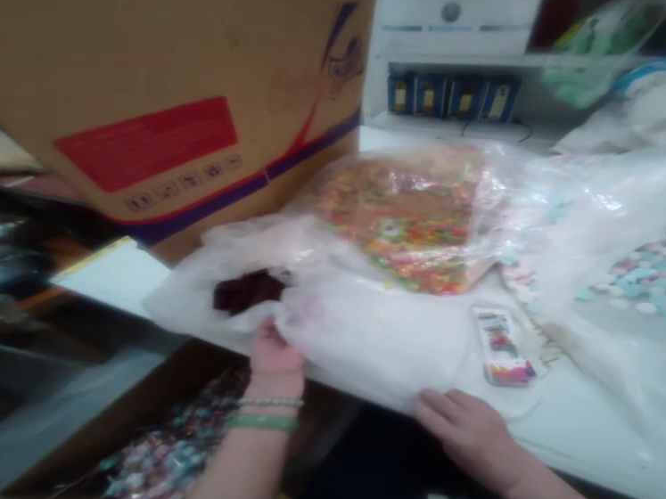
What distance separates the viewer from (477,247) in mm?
496

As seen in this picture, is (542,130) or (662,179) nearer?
(662,179)

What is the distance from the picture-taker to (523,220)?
0.492 metres

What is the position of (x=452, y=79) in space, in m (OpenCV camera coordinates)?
(0.475, -0.896, 1.058)

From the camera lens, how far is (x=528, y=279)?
1.515 feet

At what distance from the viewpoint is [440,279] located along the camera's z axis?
48.5 centimetres

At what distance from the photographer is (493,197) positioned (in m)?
0.555

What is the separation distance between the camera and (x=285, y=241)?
58.5 cm

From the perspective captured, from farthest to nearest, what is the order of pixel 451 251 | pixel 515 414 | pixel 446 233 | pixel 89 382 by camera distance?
1. pixel 89 382
2. pixel 446 233
3. pixel 451 251
4. pixel 515 414

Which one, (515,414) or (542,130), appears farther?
(542,130)

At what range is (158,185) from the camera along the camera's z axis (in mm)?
451

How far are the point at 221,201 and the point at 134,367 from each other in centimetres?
111.2

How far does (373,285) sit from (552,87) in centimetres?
97.2

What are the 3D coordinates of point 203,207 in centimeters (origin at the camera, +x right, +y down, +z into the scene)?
(-21.9, -9.8, 54.1)

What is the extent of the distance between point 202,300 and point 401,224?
441 mm

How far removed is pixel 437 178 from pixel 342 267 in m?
0.384

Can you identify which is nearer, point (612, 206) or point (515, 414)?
point (515, 414)

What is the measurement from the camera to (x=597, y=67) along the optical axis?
65.8 cm

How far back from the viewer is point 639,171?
1.383 ft

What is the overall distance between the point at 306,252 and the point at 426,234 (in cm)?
26.9

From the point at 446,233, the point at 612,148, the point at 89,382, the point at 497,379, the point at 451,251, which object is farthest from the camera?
the point at 89,382

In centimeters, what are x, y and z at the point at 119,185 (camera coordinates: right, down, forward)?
(-25.7, -10.4, 40.2)

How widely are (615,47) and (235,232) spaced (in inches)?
45.05
